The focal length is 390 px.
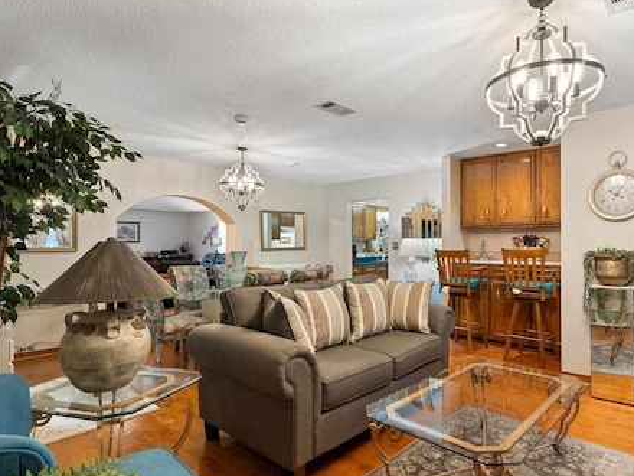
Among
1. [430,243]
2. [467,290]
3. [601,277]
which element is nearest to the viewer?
[601,277]

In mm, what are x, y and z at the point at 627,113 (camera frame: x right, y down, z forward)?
(2572, -1031, 2924)

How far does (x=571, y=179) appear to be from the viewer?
10.6 feet

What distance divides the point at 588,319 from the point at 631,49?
2046 millimetres

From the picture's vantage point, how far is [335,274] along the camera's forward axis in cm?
754

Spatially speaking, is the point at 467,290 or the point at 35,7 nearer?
the point at 35,7

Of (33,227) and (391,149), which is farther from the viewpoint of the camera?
(391,149)

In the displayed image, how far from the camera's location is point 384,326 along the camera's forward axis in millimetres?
2920

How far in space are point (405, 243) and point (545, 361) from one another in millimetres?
2616

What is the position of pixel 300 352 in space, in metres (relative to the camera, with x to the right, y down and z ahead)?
(-0.07, 0.58, 1.97)

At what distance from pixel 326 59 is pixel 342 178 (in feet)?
14.8

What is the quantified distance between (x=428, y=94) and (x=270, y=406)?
2.44 meters

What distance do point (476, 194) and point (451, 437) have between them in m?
3.89

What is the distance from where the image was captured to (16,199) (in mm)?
1944

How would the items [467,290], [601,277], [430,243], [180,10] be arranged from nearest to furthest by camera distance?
[180,10] < [601,277] < [467,290] < [430,243]

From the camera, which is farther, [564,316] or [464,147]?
[464,147]

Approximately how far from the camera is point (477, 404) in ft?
7.08

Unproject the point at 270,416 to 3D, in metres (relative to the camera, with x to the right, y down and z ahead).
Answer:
(-0.23, 0.93, 2.05)

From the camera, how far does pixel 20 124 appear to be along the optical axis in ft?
6.18

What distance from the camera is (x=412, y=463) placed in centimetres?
210

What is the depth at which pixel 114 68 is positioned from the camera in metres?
2.74

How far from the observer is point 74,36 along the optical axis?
2.35 meters

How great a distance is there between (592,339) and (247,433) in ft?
9.07
